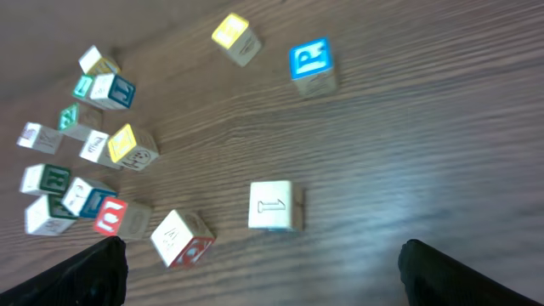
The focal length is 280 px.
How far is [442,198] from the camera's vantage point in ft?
0.552

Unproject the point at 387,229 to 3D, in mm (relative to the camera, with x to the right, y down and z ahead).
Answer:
(75, 50, 175)

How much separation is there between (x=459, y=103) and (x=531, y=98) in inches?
1.44

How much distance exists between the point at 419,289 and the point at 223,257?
0.158 meters

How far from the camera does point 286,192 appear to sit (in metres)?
0.179

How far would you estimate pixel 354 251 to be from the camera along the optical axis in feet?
0.586

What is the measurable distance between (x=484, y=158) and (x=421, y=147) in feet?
0.115

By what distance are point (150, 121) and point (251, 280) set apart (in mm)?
198

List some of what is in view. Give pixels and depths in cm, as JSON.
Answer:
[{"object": "blue-marked cube", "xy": [310, 62], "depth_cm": 20.4}, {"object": "white cube", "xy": [274, 205], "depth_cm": 17.9}, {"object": "red-marked cube", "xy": [111, 216], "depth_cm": 23.4}]

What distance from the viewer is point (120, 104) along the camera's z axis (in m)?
0.311

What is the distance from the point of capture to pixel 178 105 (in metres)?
0.289

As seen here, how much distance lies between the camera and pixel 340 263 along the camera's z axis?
0.179 metres

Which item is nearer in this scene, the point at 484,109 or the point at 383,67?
the point at 484,109

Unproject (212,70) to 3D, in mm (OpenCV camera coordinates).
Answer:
(-60, -83, 286)

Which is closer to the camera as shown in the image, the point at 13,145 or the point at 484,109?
the point at 484,109

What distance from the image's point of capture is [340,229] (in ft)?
0.613

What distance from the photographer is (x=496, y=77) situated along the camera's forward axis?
0.582 ft

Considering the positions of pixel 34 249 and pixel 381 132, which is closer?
pixel 381 132
